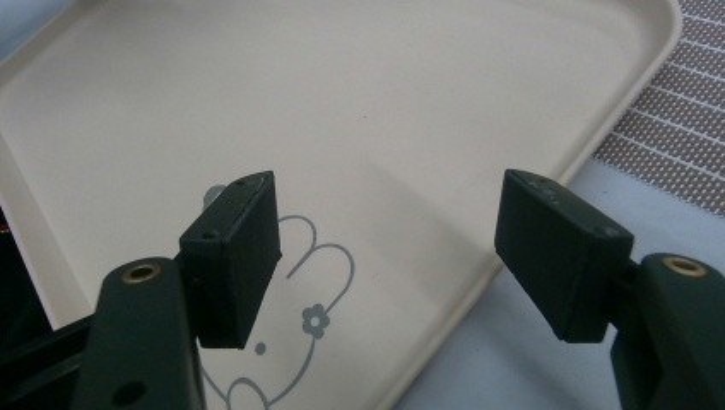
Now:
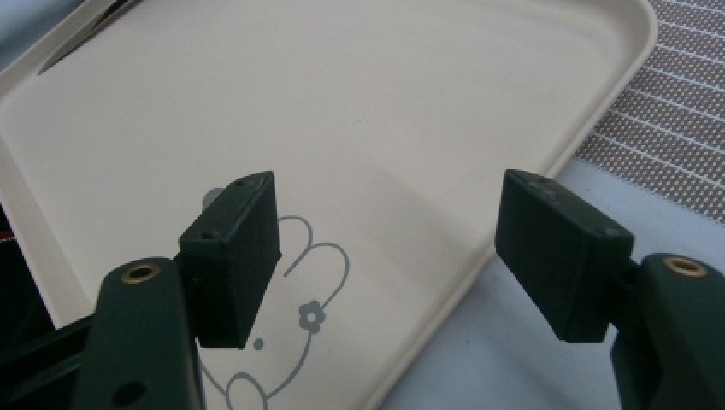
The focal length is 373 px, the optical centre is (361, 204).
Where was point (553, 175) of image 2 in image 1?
[569, 176]
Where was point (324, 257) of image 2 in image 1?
[328, 258]
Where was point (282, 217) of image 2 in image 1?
[284, 217]
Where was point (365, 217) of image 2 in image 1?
[370, 218]
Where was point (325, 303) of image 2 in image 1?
[329, 307]
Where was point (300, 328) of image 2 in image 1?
[303, 333]
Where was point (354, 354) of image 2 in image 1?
[360, 361]
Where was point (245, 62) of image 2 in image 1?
[247, 56]
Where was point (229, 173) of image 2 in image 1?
[230, 172]
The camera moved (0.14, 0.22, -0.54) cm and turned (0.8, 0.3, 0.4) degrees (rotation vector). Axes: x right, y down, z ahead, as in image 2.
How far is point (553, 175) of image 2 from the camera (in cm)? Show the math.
In image 1: (569, 176)
Lens distortion: small
Corrected for the turn = (569, 176) rotated by (-0.8, -0.3, -0.4) degrees = (566, 180)
Parallax in x = 566 − 553 = 13 px
Pixels from centre = 566 − 361 = 205 px
Depth = (focal length × move right − pixels from centre × move ahead) / parallax = (373 × 0.14 − 205 × (-0.54)) / 13 = (52.22 − (-110.7)) / 13 = 162.92 / 13 = 12.5 cm
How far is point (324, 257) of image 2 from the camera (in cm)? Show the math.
In image 1: (328, 258)
Lens distortion: small
Corrected for the turn = (328, 258) rotated by (-0.8, -0.3, -0.4) degrees = (326, 264)
Parallax in y = 264 − 257 = 7 px, too small to triangulate
Depth ≈ 15.2 cm
